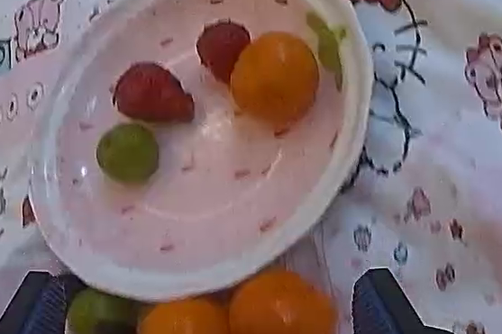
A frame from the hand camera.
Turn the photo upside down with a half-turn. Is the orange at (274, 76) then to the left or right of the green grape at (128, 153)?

left

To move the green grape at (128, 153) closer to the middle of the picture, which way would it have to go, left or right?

right

